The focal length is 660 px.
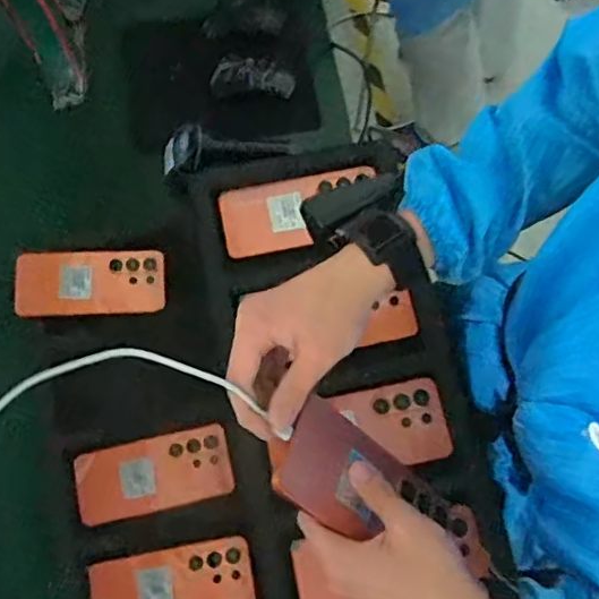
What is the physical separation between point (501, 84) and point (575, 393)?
4.561 feet

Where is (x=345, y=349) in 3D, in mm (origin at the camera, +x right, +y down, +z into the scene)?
(32, 34, 451)

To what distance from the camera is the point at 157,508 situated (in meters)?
0.734

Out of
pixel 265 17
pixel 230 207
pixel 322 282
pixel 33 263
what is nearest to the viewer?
pixel 322 282

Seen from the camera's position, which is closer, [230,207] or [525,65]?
[230,207]

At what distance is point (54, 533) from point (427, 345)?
46.8 centimetres

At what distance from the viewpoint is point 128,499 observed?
2.420 ft

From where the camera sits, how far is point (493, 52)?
5.097 feet

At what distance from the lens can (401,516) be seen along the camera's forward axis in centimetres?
45.0

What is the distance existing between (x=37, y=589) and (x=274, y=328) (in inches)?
19.45

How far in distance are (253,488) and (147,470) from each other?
0.123m

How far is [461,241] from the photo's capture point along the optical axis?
43.8 cm

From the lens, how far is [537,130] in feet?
1.372

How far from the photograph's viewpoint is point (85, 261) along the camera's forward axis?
802mm

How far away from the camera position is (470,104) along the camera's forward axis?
5.436ft

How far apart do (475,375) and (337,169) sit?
0.269m

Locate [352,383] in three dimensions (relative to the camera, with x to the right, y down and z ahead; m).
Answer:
(0.052, 0.082, 0.645)

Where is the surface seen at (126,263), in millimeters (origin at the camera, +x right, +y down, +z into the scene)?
(-214, -45, 811)

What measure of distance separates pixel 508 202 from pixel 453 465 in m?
0.297

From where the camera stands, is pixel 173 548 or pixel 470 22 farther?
pixel 470 22

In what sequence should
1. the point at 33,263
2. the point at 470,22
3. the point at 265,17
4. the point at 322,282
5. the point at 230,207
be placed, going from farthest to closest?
the point at 470,22 → the point at 265,17 → the point at 33,263 → the point at 230,207 → the point at 322,282

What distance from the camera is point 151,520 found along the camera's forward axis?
0.731m

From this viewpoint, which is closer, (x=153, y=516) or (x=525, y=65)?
(x=153, y=516)
